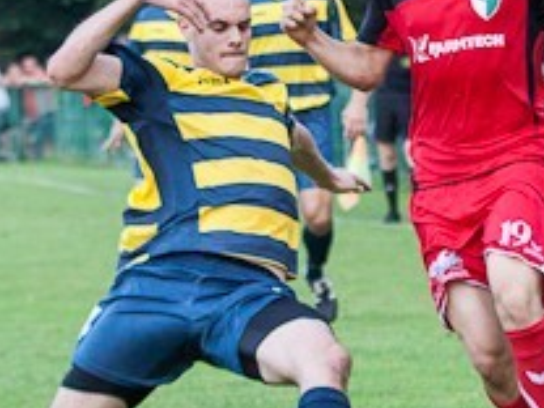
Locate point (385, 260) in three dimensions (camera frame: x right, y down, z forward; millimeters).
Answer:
(817, 404, 21429)

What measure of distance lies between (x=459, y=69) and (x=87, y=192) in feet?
82.5

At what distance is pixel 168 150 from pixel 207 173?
15 centimetres

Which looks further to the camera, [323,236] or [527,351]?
[323,236]

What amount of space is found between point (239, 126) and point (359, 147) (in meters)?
7.52

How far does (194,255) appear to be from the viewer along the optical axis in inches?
365

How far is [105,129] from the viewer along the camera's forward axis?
43.7 m

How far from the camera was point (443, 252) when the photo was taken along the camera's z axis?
9189mm

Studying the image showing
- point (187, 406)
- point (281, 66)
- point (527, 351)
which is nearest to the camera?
point (527, 351)

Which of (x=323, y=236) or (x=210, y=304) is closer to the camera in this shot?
(x=210, y=304)

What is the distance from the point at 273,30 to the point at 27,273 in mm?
5613

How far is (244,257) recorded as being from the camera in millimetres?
9267

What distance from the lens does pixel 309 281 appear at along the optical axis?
673 inches

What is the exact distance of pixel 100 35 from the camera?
9027 millimetres

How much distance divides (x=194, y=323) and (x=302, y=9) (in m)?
1.08

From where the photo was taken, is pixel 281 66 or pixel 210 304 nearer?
pixel 210 304

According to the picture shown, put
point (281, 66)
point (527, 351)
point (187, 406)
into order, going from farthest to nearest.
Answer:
point (281, 66)
point (187, 406)
point (527, 351)

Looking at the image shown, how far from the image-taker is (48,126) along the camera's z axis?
46.7 m

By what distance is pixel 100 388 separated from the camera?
9215 mm

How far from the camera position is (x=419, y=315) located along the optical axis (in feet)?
54.9

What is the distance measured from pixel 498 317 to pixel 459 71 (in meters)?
0.76

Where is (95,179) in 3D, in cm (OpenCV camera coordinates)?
(-225, -32, 3807)

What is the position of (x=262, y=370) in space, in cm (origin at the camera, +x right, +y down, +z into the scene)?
(-3, 50, 897)
